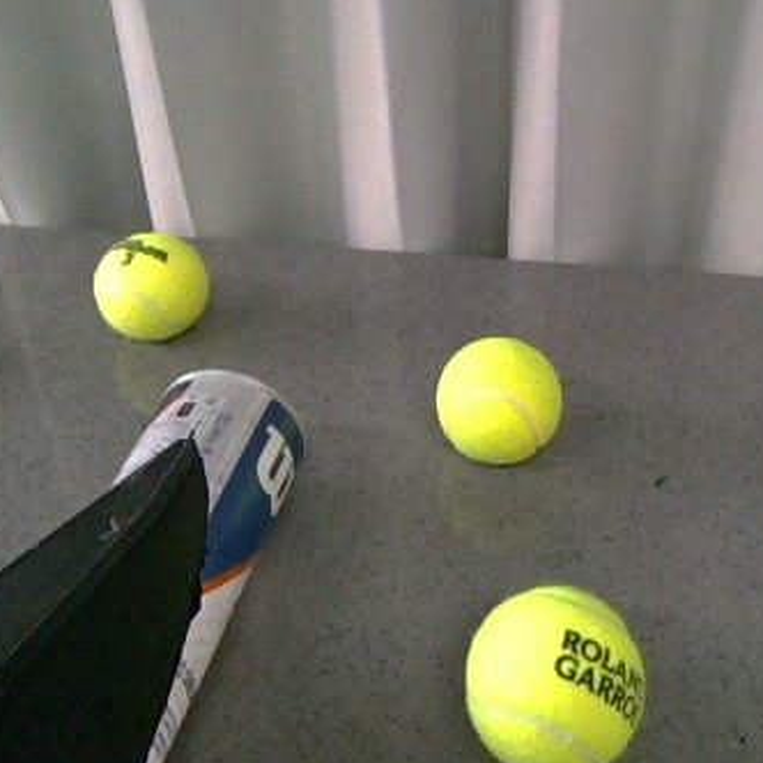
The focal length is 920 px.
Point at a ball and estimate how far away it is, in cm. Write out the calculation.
Location: (557, 679)
Edge pixels: (467, 683), (644, 683)
Apparent size = 644 − 467 = 177 px
True size ≈ 6.3 cm
Depth = focal length × true size / apparent size = 920 × 6.3 / 177 = 32.7 cm
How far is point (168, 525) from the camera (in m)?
0.090
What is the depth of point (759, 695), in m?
0.381
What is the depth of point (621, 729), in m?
0.318
